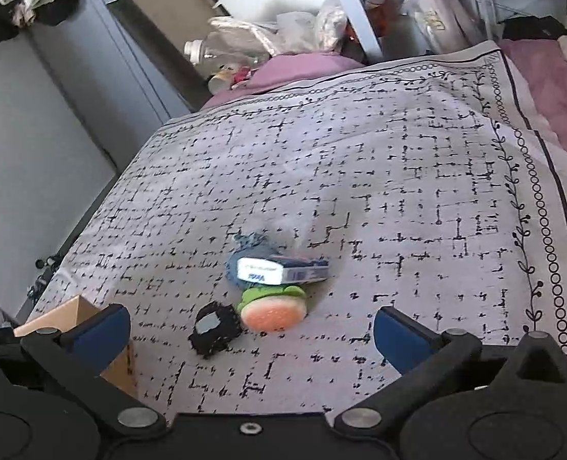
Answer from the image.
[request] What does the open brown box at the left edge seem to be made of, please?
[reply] It looks like cardboard.
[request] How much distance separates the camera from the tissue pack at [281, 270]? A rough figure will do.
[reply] 32cm
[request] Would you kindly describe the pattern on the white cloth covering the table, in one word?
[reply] Speckled
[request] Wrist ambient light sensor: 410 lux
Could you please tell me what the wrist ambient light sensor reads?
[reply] It reads 410 lux.
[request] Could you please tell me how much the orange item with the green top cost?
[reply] Sorry, the photo can't show its price.
